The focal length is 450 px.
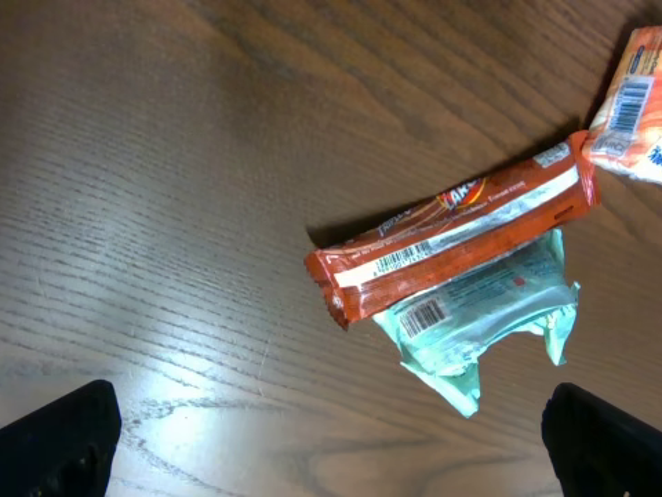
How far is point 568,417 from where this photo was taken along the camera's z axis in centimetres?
8.7

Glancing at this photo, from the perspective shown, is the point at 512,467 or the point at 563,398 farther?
the point at 512,467

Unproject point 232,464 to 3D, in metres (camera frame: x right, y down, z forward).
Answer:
(-0.063, 0.139, 0.286)

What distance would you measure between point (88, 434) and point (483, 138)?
0.767 ft

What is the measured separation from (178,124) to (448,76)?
14.1cm

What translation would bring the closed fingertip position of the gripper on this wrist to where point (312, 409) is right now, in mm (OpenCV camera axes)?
(-11, 69, 190)

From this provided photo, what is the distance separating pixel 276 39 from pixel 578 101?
0.576 ft

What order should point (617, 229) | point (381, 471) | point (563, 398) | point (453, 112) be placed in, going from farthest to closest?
point (381, 471), point (617, 229), point (453, 112), point (563, 398)

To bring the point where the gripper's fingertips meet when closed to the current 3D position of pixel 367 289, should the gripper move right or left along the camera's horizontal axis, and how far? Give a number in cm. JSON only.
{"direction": "right", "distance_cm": 2.1}

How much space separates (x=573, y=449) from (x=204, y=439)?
24.1 centimetres

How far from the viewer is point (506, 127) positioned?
0.253 meters

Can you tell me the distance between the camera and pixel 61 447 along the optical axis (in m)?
0.079

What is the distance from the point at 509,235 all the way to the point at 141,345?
212 mm

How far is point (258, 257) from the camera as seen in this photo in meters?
0.245

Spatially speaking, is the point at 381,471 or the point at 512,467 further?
the point at 512,467

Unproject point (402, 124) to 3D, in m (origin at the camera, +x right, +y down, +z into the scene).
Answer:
(0.038, -0.066, 0.239)

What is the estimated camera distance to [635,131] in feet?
0.772

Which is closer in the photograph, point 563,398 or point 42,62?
point 563,398

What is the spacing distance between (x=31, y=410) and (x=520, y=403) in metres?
0.316

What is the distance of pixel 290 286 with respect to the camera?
0.255 meters

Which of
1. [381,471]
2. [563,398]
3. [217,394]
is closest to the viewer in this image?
[563,398]

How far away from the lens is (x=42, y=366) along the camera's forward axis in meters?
0.238

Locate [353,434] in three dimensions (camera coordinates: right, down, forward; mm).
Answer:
(15, 125, 300)

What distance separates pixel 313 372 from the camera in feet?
0.909

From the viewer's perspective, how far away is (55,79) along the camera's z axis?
0.198m

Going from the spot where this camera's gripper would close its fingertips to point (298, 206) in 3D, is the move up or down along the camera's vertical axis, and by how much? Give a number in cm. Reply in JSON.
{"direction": "up", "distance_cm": 5.7}

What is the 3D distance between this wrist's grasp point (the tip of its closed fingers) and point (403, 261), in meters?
0.152
